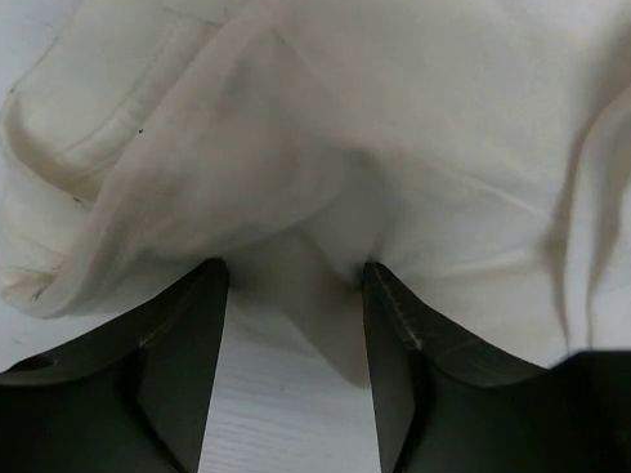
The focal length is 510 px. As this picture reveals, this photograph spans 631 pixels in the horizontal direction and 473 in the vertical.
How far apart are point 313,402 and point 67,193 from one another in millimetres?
105

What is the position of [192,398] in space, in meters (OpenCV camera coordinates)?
(-0.027, 0.036, 0.112)

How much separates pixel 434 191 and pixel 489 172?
0.050 feet

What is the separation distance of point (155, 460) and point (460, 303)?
0.330ft

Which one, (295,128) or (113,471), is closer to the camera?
(113,471)

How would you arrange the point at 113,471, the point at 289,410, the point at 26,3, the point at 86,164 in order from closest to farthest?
1. the point at 113,471
2. the point at 26,3
3. the point at 86,164
4. the point at 289,410

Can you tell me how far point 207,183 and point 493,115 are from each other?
76mm

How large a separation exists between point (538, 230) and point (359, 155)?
5.7 cm

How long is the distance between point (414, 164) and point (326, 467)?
5.08 inches

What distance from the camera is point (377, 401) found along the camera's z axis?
0.120 metres

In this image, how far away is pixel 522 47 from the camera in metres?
0.118

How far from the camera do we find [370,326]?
13.7 cm

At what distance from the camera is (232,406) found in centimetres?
18.0

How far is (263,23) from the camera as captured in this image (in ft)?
0.370

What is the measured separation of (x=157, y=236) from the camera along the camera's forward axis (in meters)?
0.143

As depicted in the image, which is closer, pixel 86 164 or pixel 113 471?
pixel 113 471

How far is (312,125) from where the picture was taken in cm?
12.6

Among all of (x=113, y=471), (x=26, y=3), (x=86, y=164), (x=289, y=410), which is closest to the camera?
(x=113, y=471)

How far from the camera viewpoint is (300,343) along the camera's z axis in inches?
6.48

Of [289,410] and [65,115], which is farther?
[289,410]

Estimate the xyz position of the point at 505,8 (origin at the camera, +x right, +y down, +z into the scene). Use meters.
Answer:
(0.043, -0.052, 0.113)

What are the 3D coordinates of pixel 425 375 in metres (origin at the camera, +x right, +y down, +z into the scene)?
(0.016, 0.020, 0.073)

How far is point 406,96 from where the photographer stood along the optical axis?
0.124 m
